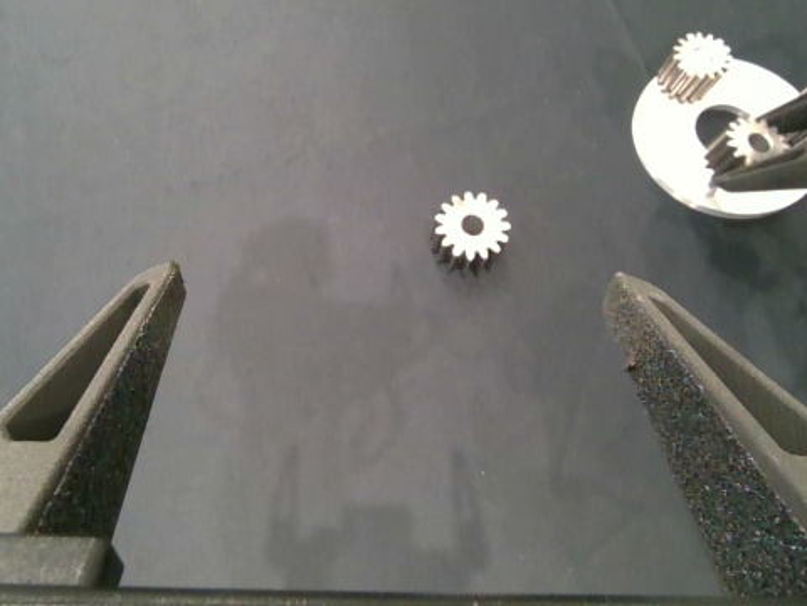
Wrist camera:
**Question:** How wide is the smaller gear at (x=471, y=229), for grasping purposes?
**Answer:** Approximately 1.9 in.

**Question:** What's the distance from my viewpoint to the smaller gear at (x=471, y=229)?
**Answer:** Approximately 15.2 in.

